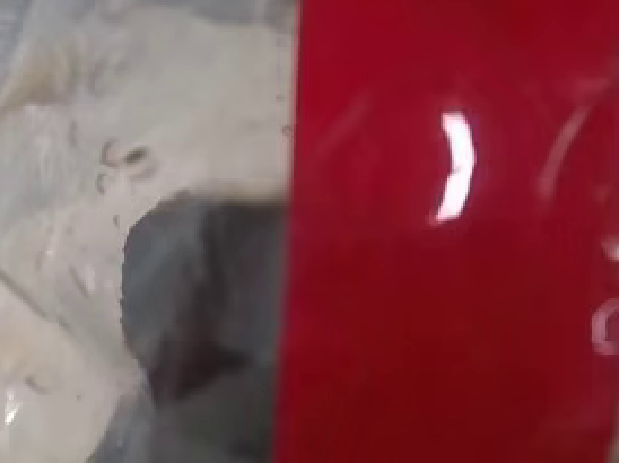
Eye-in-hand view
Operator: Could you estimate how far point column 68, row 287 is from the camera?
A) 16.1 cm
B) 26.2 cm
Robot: A) 16.1 cm
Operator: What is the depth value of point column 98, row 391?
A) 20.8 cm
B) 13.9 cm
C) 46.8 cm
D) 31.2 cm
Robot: B) 13.9 cm
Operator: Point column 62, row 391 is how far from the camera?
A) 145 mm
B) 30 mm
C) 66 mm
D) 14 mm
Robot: A) 145 mm
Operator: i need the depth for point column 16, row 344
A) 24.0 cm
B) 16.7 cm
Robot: B) 16.7 cm
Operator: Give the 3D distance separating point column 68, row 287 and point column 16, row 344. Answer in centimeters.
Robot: 1.8 cm
